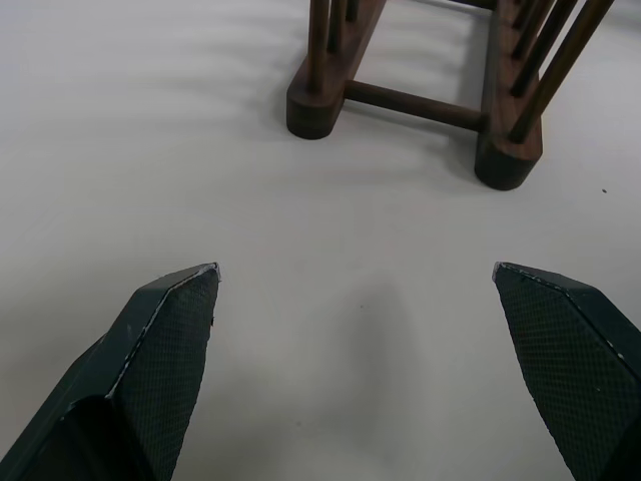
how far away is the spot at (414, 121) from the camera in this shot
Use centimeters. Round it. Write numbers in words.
Twenty centimetres
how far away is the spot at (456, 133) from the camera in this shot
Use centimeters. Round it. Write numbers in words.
Twenty centimetres
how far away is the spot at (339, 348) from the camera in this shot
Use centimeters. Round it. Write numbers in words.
Thirteen centimetres
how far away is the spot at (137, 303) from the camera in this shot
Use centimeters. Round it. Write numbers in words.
Seven centimetres
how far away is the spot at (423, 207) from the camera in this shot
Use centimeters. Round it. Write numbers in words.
Sixteen centimetres
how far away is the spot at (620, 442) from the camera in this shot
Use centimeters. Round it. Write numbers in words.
Six centimetres
